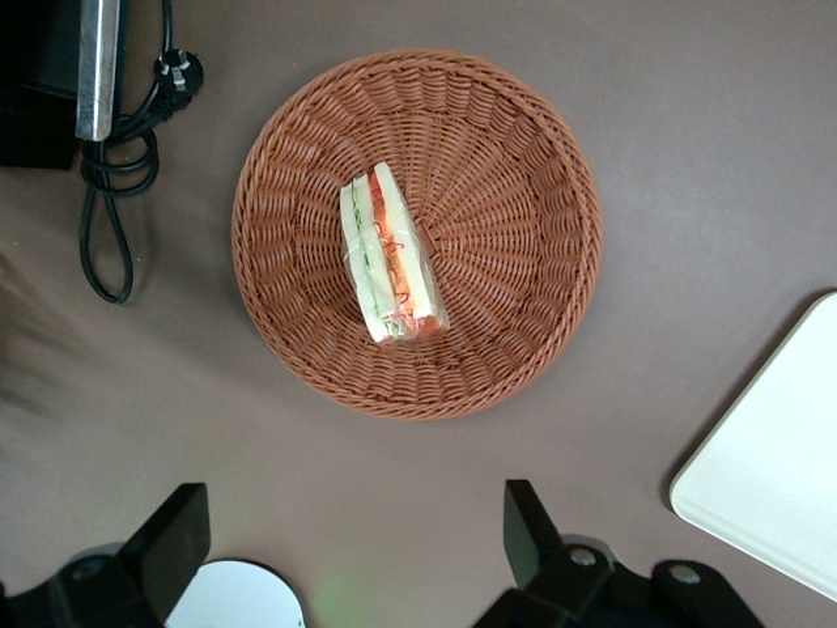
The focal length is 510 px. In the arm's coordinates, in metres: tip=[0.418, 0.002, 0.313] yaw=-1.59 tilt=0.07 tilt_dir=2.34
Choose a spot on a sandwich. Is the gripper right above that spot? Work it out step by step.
Sandwich: at (394, 255)
Where the gripper would land: (415, 339)
Offset right in the picture: about -0.016 m
Offset up in the picture: about 0.055 m
Picture right, in the arm's axes = (cos(yaw), sin(yaw)) = (cos(-1.59), sin(-1.59)) = (-0.019, -1.000)
Picture up, in the arm's axes = (-sin(yaw), cos(yaw)) = (1.000, -0.019)
Move = offset right * picture right + offset up * picture up = -0.016 * (-0.019, -1.000) + 0.055 * (1.000, -0.019) = (0.055, 0.015) m
Target = tip + move = (0.418, 0.002) + (0.055, 0.015) = (0.473, 0.017) m
Length of the move = sqrt(0.055^2 + 0.015^2) = 0.057 m
Lined up (within 0.02 m)? 0.057 >= 0.02, so no
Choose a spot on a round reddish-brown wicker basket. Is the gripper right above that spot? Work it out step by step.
Round reddish-brown wicker basket: at (525, 198)
Where the gripper would land: (415, 339)
Offset right in the picture: about 0.088 m
Offset up in the picture: about 0.095 m
Picture right, in the arm's axes = (cos(yaw), sin(yaw)) = (cos(-1.59), sin(-1.59)) = (-0.019, -1.000)
Picture up, in the arm's axes = (-sin(yaw), cos(yaw)) = (1.000, -0.019)
Move = offset right * picture right + offset up * picture up = 0.088 * (-0.019, -1.000) + 0.095 * (1.000, -0.019) = (0.093, -0.090) m
Target = tip + move = (0.418, 0.002) + (0.093, -0.090) = (0.511, -0.088) m
Length of the move = sqrt(0.093^2 + (-0.090)^2) = 0.129 m
Lined up (within 0.02 m)? 0.129 >= 0.02, so no
